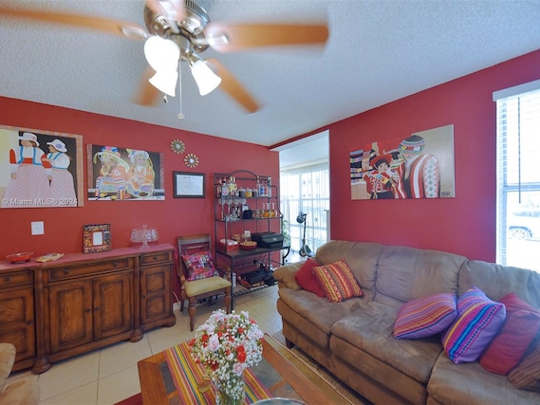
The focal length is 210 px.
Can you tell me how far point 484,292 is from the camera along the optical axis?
1600 mm

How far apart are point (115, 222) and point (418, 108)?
11.6ft

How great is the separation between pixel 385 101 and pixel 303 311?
7.56 ft

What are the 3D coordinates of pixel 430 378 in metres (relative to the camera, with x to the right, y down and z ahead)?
(0.87, 0.97, 1.20)

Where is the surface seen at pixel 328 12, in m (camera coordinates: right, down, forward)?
(0.32, -1.03, 1.17)

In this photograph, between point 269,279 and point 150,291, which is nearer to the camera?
point 150,291

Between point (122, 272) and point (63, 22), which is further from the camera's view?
point (122, 272)

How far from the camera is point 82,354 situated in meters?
1.94

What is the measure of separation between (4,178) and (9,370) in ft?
5.92

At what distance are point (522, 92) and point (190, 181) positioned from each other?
3.34 meters

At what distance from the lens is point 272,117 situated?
261 cm

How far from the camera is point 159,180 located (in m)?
2.74

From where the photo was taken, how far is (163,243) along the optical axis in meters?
2.76

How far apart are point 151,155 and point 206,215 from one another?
1120 mm

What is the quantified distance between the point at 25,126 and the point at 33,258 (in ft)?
4.26

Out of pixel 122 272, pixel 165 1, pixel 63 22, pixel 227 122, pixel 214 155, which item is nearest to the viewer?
pixel 165 1

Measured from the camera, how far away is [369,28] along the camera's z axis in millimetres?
1308

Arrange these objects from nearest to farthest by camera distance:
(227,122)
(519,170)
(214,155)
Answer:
(519,170) < (227,122) < (214,155)

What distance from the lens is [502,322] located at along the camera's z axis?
1266mm

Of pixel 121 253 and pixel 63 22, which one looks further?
pixel 121 253

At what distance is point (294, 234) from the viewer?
19.8ft

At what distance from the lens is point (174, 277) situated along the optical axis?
2886mm

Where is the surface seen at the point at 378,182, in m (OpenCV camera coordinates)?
(1.21, -0.22, 2.46)
